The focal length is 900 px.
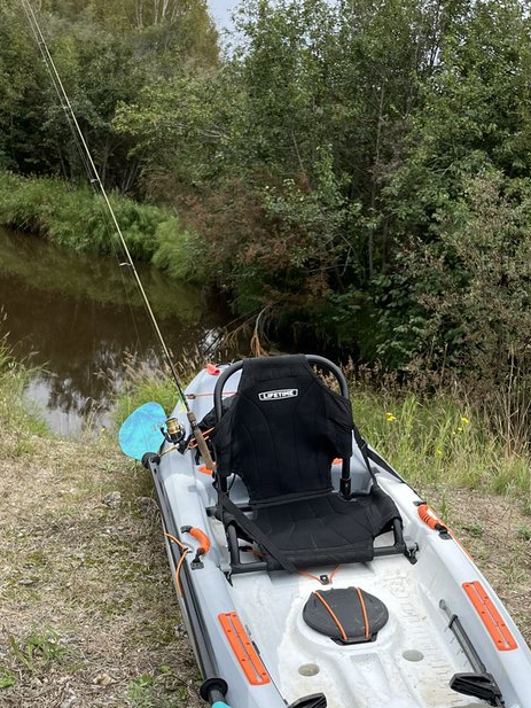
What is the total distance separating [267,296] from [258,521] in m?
8.97

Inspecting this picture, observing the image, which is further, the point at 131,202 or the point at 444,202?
the point at 131,202

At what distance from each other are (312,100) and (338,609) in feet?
30.6

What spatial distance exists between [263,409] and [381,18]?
335 inches

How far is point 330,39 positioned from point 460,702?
10273 millimetres

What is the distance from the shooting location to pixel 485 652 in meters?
3.10

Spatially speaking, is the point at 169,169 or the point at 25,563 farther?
the point at 169,169

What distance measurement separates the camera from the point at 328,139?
11957 millimetres

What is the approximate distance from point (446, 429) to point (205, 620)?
349 cm

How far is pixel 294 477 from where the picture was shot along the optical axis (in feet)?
14.1

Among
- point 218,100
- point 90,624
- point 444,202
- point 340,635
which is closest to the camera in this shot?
point 340,635

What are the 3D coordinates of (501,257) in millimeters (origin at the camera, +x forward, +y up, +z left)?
(8490, 879, -2203)

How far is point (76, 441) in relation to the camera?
22.0 feet

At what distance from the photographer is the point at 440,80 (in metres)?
10.7

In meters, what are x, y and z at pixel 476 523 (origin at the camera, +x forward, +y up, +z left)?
(4.88, -0.94, -1.18)

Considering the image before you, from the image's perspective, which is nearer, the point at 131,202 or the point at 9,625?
the point at 9,625

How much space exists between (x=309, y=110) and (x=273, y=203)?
1.33 metres

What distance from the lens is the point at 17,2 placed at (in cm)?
2260

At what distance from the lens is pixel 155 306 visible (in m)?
14.7

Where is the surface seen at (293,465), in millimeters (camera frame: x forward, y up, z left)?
(4290, -538, -133)

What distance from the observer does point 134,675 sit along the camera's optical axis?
3570 millimetres

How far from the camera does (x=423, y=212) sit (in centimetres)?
1056

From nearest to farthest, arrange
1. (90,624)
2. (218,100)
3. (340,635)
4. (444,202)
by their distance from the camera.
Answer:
(340,635)
(90,624)
(444,202)
(218,100)
